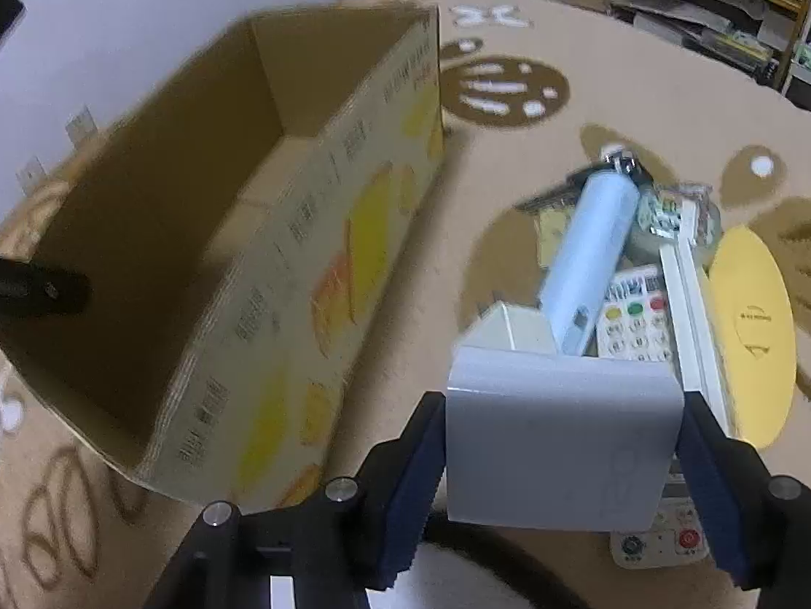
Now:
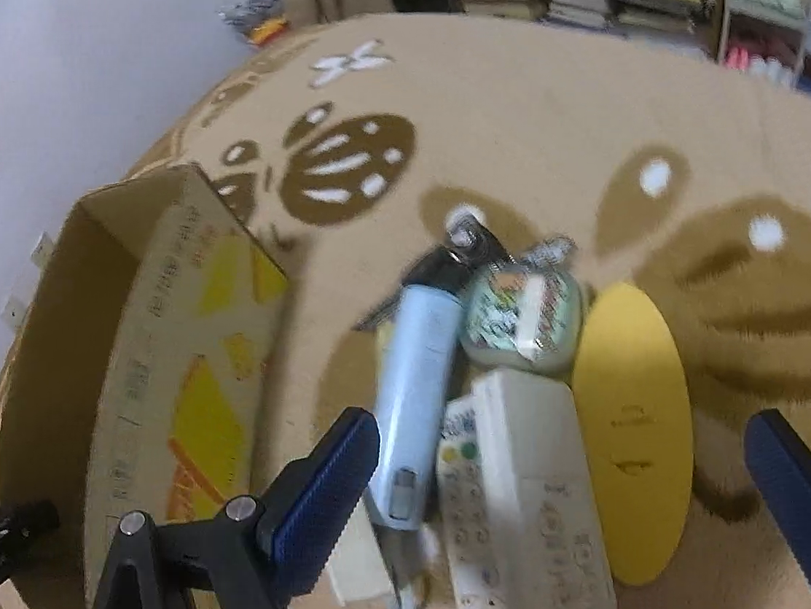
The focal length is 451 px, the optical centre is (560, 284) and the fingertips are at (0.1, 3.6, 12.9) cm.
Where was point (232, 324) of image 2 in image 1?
[414, 159]
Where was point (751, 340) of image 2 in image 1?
out of view
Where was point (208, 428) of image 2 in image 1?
[372, 237]
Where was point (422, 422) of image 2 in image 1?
[602, 276]
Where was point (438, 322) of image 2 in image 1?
[627, 204]
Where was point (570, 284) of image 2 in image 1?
[716, 211]
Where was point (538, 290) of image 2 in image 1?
[693, 208]
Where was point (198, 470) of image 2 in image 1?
[351, 272]
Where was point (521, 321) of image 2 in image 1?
[682, 224]
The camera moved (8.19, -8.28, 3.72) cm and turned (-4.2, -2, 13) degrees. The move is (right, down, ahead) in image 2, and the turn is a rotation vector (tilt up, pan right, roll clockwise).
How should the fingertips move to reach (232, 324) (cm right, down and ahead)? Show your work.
In image 1: (414, 159)
Lens distortion: too large to triangulate
Depth by eye ~ 18.3 cm
Right of the camera ~ -16.5 cm
Down from the camera ~ 2.0 cm
From the fingertips = (right, down, depth) - fingertips = (-16.5, 2.0, 18.3) - (0.1, 3.6, 12.9) = (-16.6, -1.6, 5.4) cm
Is that point where the fingertips would close? no
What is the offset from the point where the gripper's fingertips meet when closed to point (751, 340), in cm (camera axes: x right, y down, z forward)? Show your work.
In image 1: out of view, so can't triangulate
Depth by eye ~ 20.5 cm
Right of the camera ~ 9.4 cm
Down from the camera ~ 2.7 cm
From the fingertips = (right, down, depth) - fingertips = (9.4, 2.7, 20.5) - (0.1, 3.6, 12.9) = (9.3, -0.9, 7.6) cm
Is that point where the fingertips would close? no
